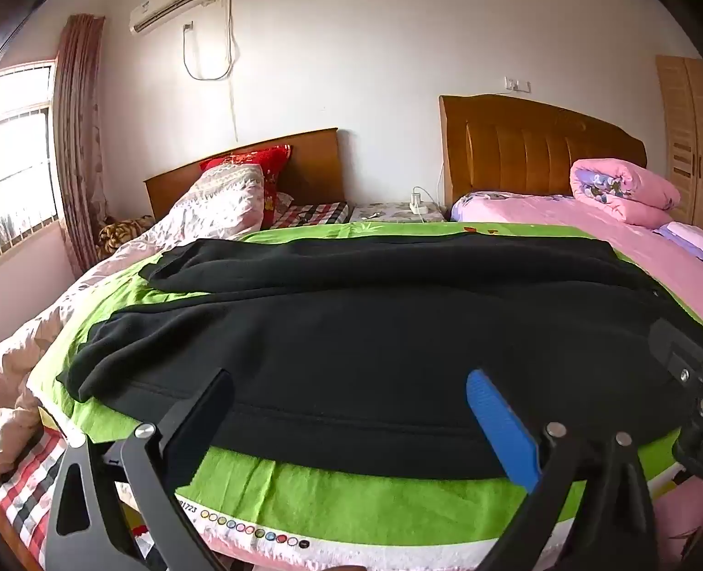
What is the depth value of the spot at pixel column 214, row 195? 131.1 cm from the camera.
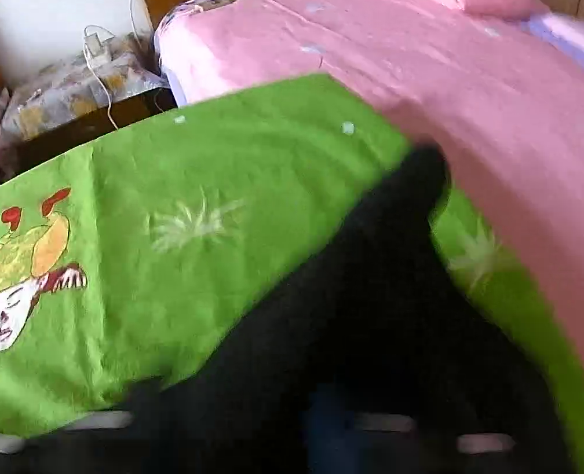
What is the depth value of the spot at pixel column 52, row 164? 29.8 cm from the camera.
